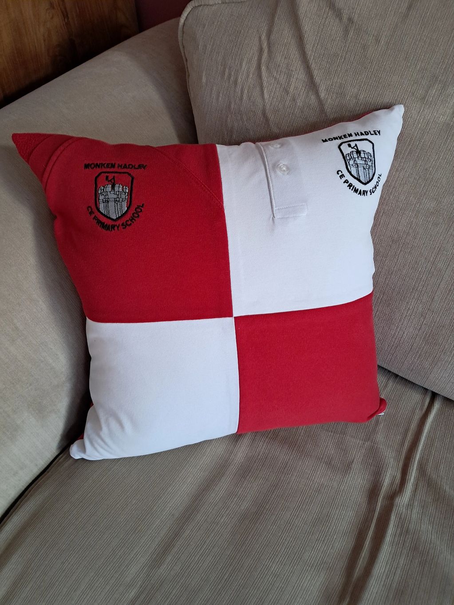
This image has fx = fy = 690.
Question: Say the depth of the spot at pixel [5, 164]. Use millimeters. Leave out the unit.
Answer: 915

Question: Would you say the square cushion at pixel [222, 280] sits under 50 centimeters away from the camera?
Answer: no

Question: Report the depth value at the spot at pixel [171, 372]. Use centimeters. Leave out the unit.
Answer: 84.2

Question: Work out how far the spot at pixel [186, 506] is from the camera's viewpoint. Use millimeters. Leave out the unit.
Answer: 896

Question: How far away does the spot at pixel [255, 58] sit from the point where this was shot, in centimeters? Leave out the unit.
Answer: 94.0

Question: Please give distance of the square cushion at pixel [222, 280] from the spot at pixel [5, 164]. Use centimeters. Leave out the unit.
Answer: 33.7

